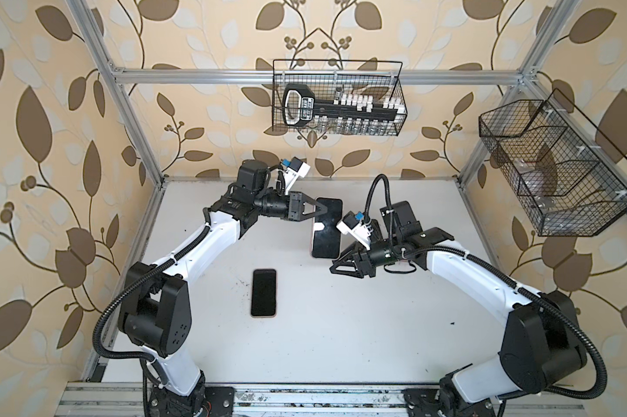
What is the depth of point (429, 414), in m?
0.736
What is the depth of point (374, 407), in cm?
76.2
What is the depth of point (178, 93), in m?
0.995
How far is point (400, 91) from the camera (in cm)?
88.2
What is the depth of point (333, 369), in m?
0.808
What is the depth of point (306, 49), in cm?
88.7
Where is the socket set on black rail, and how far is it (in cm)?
(340, 114), 87.8 cm
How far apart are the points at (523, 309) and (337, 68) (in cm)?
75.8
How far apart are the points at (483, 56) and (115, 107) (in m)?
1.096
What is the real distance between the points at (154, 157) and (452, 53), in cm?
103.4
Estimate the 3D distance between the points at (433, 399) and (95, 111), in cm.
116.0
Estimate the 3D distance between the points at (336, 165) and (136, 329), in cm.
91.2
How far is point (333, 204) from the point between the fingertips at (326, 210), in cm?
2.2
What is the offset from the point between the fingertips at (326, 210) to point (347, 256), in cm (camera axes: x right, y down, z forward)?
4.4, 10.5, -3.0
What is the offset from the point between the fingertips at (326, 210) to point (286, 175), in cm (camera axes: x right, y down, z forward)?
-9.6, -8.2, -1.4
